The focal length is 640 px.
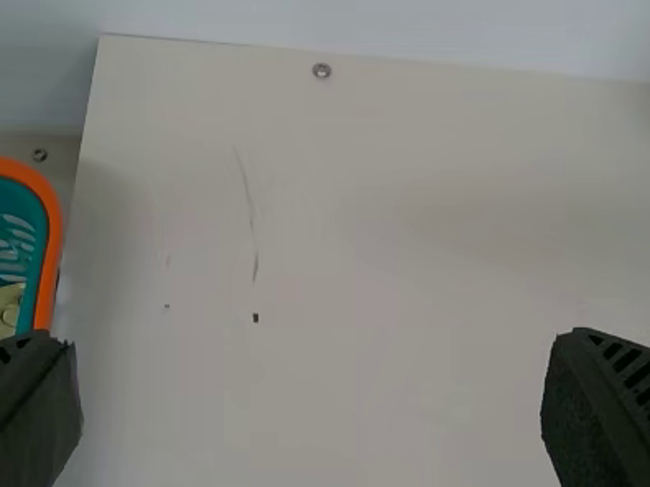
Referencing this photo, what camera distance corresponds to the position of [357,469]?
391 millimetres

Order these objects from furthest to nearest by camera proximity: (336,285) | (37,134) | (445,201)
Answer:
(37,134) > (445,201) > (336,285)

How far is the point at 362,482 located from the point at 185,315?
0.516 feet

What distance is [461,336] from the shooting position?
43.6 centimetres

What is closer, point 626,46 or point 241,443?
point 241,443

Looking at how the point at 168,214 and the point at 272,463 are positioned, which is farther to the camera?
the point at 168,214

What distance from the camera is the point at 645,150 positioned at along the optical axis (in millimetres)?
519

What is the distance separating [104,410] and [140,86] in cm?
24.2

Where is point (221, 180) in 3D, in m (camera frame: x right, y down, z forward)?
(-0.074, -0.045, 0.469)

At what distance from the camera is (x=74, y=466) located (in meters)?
0.377

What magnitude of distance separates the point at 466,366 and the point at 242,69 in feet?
0.924

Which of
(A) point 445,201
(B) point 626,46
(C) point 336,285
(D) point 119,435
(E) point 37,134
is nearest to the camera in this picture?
(D) point 119,435

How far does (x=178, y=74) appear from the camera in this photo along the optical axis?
1.652 feet

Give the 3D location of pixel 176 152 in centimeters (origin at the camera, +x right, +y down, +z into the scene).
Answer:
(-10.6, -6.5, 47.5)

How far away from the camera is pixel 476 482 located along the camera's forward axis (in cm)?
39.4

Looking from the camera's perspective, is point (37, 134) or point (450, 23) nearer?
point (450, 23)

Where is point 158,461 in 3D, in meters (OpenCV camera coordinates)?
(-0.100, 0.132, 0.383)

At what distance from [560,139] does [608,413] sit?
1.528ft

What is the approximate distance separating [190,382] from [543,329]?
0.802 ft

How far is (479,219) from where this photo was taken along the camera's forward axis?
1.562ft

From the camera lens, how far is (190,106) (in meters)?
0.493

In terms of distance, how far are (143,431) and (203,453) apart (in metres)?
0.038

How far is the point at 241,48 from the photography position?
52.0 centimetres
